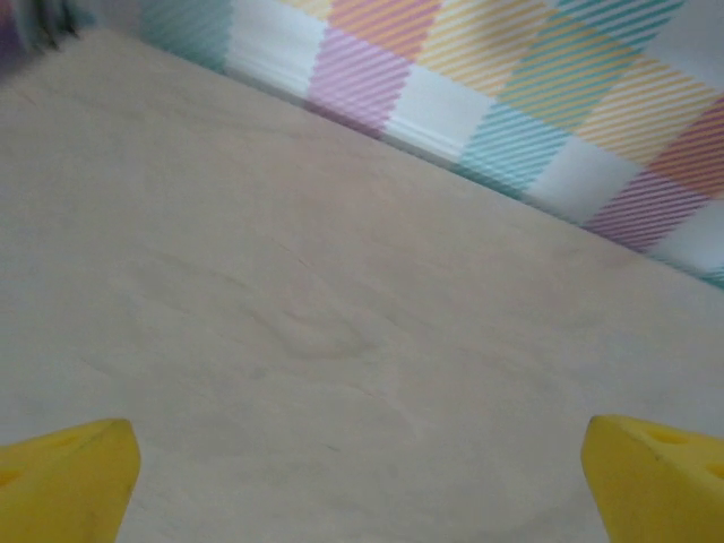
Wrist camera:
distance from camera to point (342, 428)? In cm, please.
26.7 centimeters
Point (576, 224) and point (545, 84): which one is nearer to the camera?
point (545, 84)
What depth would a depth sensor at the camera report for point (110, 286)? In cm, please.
27.0 centimeters
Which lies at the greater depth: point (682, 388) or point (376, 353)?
point (682, 388)
